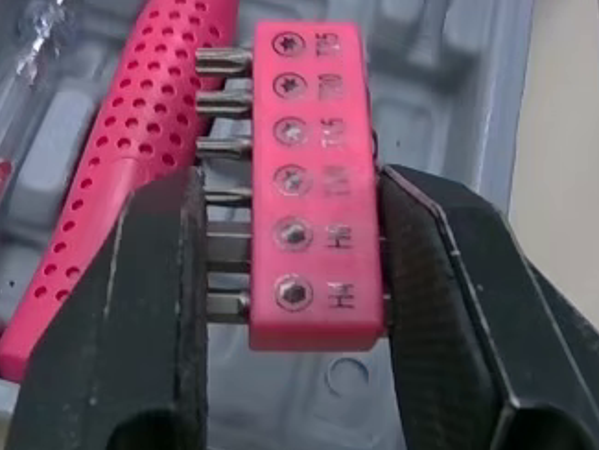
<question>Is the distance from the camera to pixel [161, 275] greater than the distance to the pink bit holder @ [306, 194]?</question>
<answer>no</answer>
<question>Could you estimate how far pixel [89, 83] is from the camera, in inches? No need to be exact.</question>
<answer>That's 6 in.</answer>
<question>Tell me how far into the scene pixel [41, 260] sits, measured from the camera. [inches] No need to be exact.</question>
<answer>About 5 in.</answer>
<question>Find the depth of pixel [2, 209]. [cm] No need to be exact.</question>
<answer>Close to 14 cm.</answer>
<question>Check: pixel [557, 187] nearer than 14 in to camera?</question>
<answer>yes</answer>
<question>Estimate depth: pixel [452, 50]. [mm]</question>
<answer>Maybe 165 mm.</answer>
